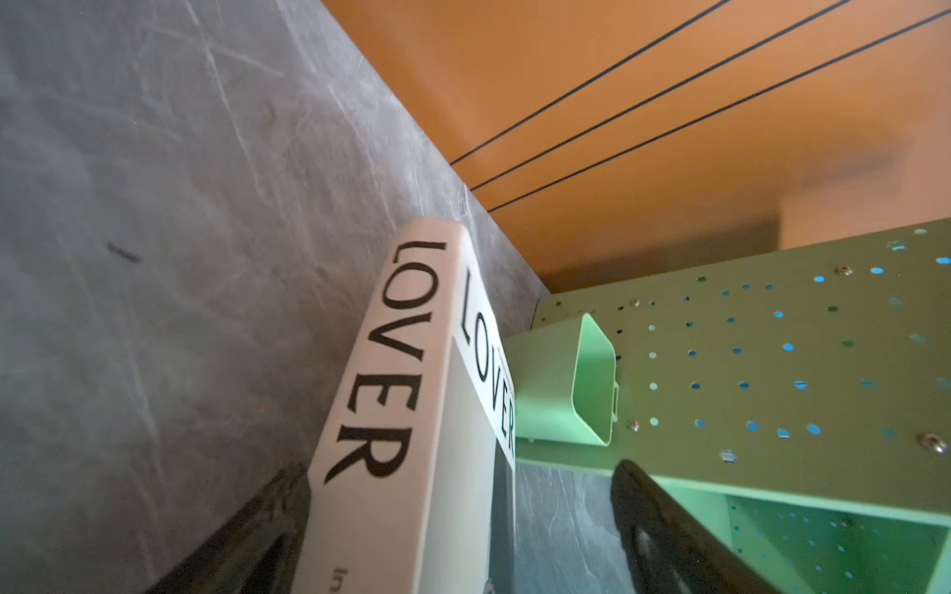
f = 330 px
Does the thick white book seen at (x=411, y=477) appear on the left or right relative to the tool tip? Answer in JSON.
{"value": "left"}
